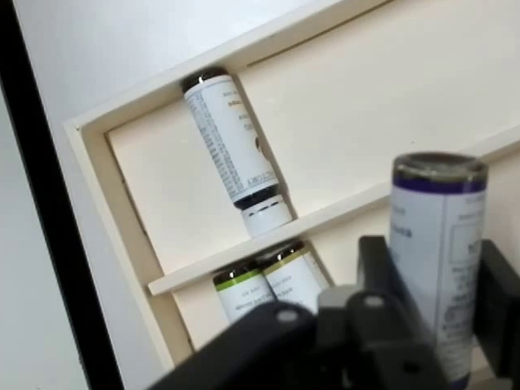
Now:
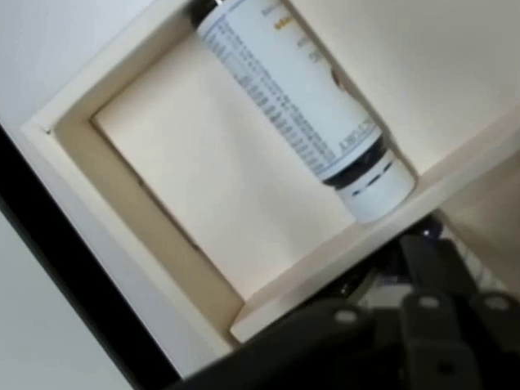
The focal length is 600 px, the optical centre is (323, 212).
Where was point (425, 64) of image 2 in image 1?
[318, 151]
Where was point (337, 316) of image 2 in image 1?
on the gripper
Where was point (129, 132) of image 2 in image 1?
[126, 148]
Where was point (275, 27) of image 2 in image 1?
[228, 104]
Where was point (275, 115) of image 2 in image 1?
[215, 154]
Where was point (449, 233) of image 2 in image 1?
[306, 250]
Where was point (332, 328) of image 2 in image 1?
on the gripper
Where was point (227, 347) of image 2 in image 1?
[144, 299]
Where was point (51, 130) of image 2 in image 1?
[79, 128]
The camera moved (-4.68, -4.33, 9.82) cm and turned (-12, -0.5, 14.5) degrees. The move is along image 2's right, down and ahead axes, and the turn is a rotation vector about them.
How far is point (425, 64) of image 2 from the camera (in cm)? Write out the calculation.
Same point in image 1: (318, 151)
Lens distortion: small
Without the rotation = (318, 151) rotated by (12, 0.5, -14.5) degrees = (291, 23)
Disparity in x = 291 - 425 = -134 px
Pixels from centre = 291 - 323 = -32 px
Depth = (focal length · move right - pixels from centre · move ahead) / disparity = (600 · (-4.68) - (-32) · 9.82) / (-134) = (-2808 - (-314.24)) / (-134) = -2493.76 / (-134) = 18.6 cm
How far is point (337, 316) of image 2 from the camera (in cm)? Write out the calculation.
Same point in image 1: it moves with the camera, so can't triangulate
Estimated depth ≈ 11.9 cm
